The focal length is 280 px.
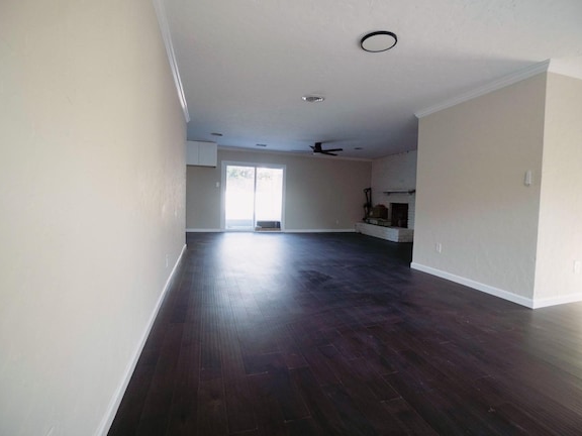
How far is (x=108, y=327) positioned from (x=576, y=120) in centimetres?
439

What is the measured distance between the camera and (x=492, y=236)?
319 centimetres

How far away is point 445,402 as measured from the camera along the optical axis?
147 centimetres

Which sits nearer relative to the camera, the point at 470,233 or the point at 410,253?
the point at 470,233

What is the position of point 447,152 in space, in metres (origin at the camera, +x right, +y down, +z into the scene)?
(2.13, -0.89, 3.78)

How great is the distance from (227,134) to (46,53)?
5.89 metres

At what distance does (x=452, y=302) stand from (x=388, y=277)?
102 cm

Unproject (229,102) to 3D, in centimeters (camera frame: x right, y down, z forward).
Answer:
(-88, -168, 416)

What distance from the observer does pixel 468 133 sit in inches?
137

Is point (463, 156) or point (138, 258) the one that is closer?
point (138, 258)

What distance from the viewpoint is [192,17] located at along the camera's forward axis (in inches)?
87.3

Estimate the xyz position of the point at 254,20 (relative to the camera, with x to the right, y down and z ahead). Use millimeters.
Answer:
(-283, -1535, 2214)

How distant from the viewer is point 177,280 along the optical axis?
352 centimetres

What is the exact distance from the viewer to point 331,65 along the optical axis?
113 inches

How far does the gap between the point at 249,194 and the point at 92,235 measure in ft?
24.5

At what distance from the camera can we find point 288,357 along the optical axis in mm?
1874

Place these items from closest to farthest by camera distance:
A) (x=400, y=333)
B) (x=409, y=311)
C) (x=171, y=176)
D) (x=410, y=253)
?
(x=400, y=333) < (x=409, y=311) < (x=171, y=176) < (x=410, y=253)

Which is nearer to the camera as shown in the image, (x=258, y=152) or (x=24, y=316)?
(x=24, y=316)

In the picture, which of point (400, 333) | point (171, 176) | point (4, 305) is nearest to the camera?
point (4, 305)

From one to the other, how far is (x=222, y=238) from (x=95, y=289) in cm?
599

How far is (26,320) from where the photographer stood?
0.69m

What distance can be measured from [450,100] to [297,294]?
3.17 meters

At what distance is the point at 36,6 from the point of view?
2.33 ft
